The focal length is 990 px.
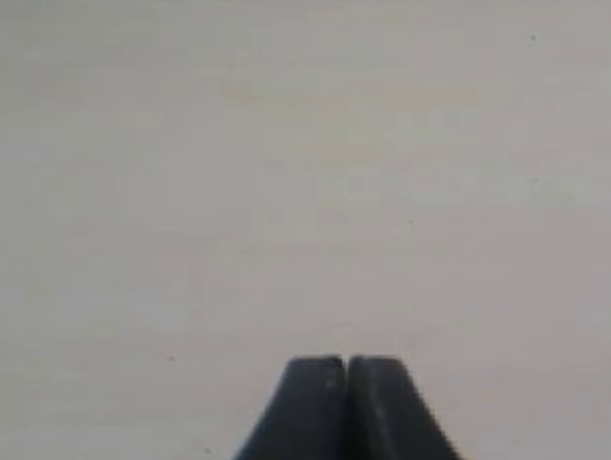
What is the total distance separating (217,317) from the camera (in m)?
0.410

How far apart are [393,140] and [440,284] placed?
0.388 ft

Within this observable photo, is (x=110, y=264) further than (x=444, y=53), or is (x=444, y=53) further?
(x=444, y=53)

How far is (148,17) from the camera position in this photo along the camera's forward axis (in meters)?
0.652

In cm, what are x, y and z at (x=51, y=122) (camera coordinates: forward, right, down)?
(54.5, -13.8, -5.9)

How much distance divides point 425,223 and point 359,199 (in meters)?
0.037

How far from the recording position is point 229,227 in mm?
460

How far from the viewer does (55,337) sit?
1.331ft

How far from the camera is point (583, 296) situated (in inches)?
16.08

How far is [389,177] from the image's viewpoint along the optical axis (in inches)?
19.17

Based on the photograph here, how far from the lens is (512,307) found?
40.5cm

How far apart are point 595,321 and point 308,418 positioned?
318 mm

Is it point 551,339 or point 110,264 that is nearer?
point 551,339

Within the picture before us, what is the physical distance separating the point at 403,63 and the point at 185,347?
0.257 m

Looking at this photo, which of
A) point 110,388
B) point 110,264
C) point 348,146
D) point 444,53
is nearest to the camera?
point 110,388

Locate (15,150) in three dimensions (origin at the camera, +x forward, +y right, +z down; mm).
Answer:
(523, -150, -41)

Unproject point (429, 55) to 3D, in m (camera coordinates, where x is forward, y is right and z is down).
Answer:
(0.591, 0.075, -0.105)

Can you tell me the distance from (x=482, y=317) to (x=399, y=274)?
0.042 m

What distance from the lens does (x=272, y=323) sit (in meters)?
0.405

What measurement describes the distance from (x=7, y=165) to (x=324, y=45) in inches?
8.07

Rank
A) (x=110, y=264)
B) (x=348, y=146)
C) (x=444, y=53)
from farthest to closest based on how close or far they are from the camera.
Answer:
(x=444, y=53) → (x=348, y=146) → (x=110, y=264)

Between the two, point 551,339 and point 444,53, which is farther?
point 444,53

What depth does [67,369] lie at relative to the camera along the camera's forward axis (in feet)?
1.281
